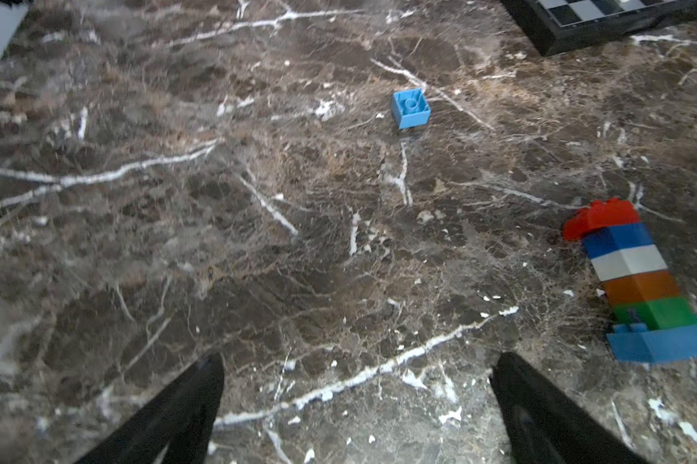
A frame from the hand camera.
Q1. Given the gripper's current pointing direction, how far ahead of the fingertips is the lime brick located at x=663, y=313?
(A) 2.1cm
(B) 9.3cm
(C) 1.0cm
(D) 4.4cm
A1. B

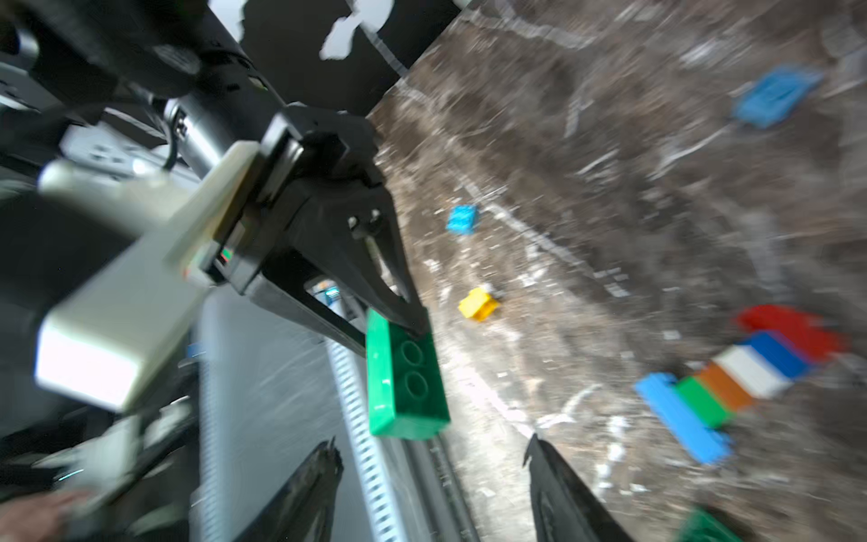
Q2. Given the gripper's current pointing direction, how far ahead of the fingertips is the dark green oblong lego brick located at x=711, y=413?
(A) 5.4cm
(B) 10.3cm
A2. B

